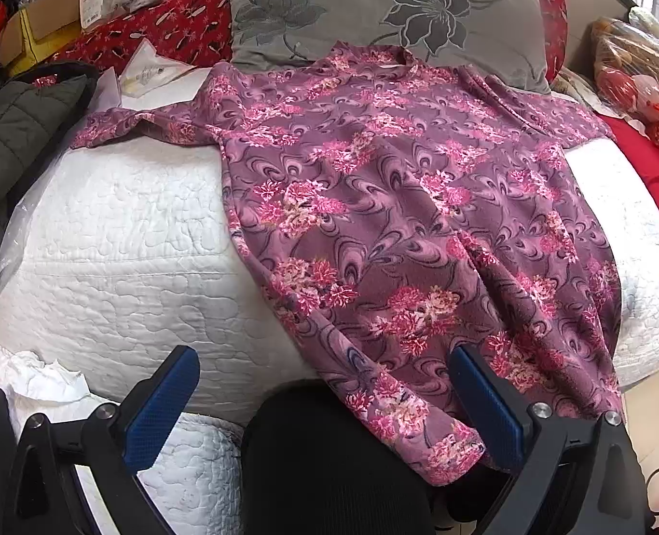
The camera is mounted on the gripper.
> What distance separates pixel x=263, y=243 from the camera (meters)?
0.197
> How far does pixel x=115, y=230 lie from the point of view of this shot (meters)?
0.194
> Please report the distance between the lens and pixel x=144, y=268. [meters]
0.184
